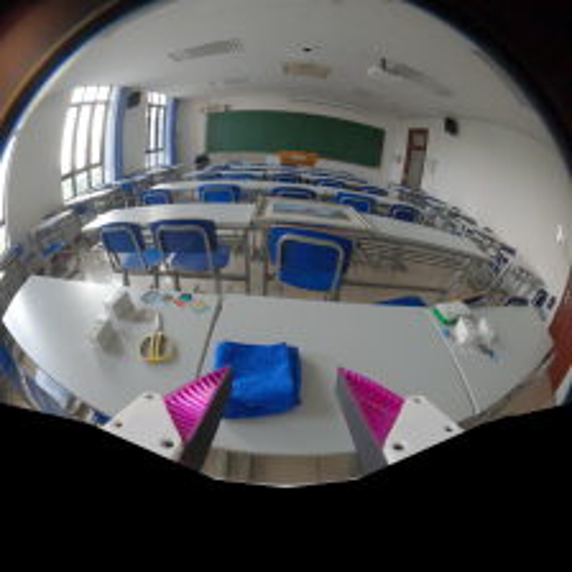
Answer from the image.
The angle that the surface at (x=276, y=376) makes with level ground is 25°.
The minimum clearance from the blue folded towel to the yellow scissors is 106 mm.
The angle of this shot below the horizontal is 35°.
